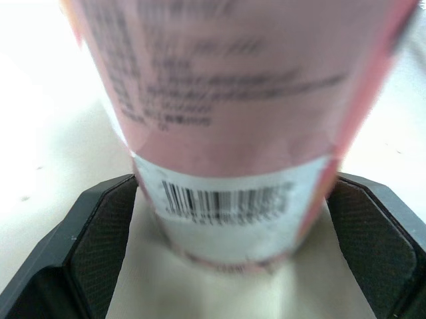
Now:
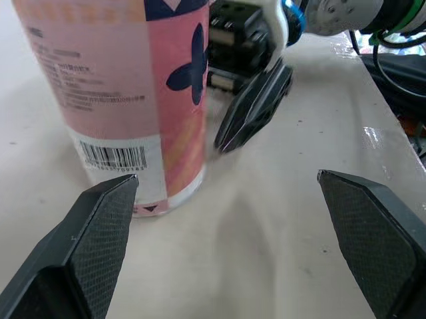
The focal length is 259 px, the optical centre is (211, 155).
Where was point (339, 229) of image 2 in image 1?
on the gripper
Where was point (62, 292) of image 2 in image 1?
on the gripper
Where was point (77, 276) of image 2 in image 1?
on the gripper
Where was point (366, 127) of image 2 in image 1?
out of view
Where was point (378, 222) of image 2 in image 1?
on the gripper
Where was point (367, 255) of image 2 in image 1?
on the gripper
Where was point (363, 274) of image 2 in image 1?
on the gripper
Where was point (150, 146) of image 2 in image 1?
moved
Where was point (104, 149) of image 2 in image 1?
moved
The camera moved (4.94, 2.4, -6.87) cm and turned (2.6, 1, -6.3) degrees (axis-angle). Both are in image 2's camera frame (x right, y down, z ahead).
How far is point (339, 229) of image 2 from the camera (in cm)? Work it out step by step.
Same point in image 1: it moves with the camera, so can't triangulate
Depth ≈ 8.7 cm
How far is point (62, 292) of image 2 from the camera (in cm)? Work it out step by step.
Same point in image 1: it moves with the camera, so can't triangulate
Depth ≈ 5.7 cm
